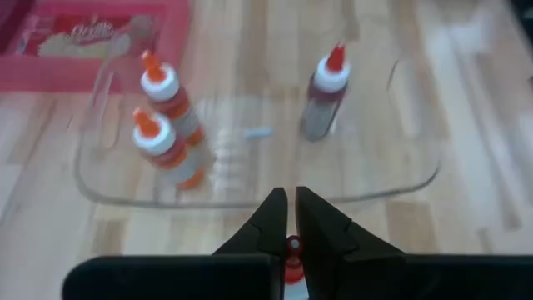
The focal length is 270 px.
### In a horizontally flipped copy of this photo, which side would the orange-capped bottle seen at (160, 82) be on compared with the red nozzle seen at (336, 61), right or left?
Right.

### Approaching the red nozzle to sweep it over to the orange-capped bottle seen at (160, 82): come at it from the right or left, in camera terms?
Right.

